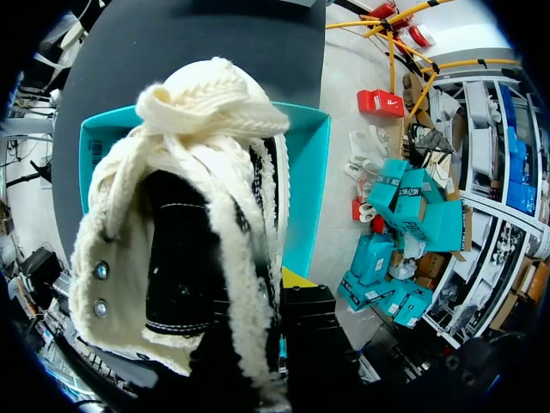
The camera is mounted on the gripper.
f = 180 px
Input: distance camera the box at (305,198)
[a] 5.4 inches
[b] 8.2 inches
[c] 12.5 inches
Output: [b] 8.2 inches
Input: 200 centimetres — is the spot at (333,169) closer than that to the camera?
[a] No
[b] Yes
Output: [b] Yes
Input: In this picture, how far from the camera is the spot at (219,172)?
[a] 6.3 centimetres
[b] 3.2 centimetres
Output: [a] 6.3 centimetres
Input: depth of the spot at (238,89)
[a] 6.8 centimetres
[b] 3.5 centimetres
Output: [a] 6.8 centimetres
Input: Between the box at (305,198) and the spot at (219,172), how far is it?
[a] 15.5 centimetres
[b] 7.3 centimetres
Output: [a] 15.5 centimetres
